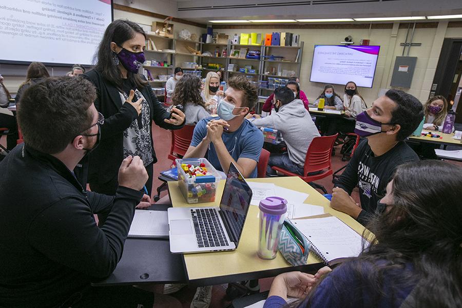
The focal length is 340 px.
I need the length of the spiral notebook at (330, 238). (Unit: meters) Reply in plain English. I'd put the spiral notebook at (330, 238) at 0.28 metres.
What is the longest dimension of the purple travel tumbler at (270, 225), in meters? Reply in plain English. Looks like 0.20 metres.
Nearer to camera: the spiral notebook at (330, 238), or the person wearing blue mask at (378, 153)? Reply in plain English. The spiral notebook, I think.
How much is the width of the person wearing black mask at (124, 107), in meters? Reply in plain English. About 0.42 metres across.
